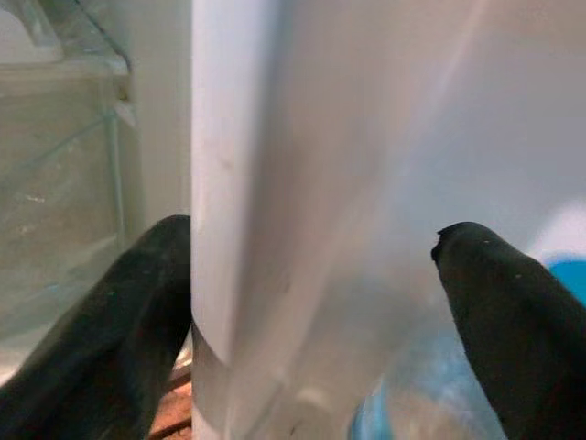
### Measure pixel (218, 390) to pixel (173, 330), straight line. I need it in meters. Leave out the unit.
0.025

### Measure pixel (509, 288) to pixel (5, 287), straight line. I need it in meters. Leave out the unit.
0.353

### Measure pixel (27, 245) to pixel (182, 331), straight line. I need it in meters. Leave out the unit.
0.278

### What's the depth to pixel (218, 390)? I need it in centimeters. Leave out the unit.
8.6

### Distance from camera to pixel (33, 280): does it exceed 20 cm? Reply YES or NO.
YES.

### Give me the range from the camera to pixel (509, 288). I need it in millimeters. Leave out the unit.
70

